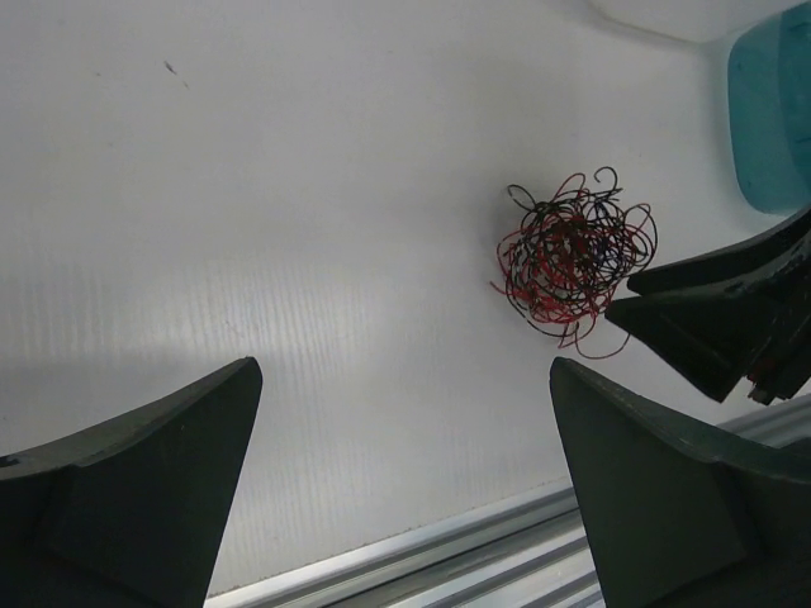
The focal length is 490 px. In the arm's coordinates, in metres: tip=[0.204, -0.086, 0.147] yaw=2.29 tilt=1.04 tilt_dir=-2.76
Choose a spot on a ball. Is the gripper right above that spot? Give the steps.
Ball: at (577, 253)
Going straight down, the gripper lands at: (264, 363)
Error right in the image ≈ 0.207 m
Error up in the image ≈ 0.075 m
Image right, in the arm's axes = (cos(yaw), sin(yaw)) = (cos(2.29), sin(2.29)) = (-0.659, 0.752)
Image up, in the arm's axes = (-sin(yaw), cos(yaw)) = (-0.752, -0.659)
Move = error right × image right + error up × image up = 0.207 × (-0.659, 0.752) + 0.075 × (-0.752, -0.659) = (-0.193, 0.106) m
Goal = tip + move = (0.204, -0.086) + (-0.193, 0.106) = (0.011, 0.020) m
Distance to move = √((-0.193)² + 0.106²) = 0.220 m
Lined up (within 0.02 m)? 0.220 ≥ 0.02, so no
